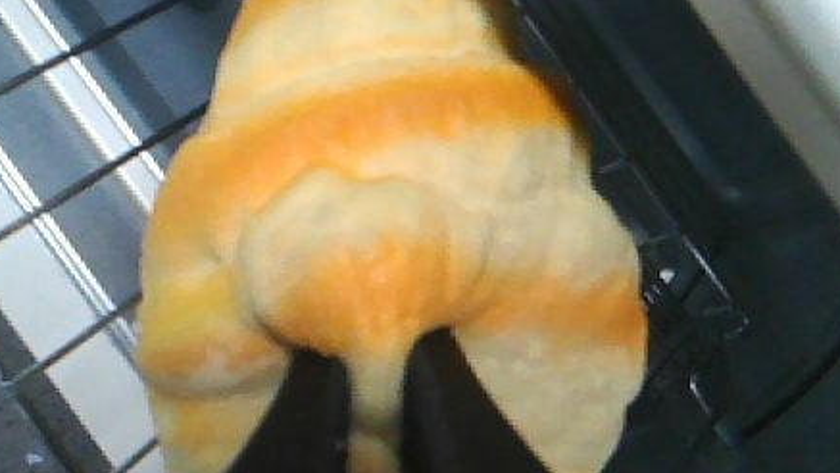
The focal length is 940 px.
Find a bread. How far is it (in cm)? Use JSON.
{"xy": [379, 185], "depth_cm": 11.5}
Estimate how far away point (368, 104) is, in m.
0.122
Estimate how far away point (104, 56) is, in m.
0.228
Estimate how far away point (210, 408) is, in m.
0.118
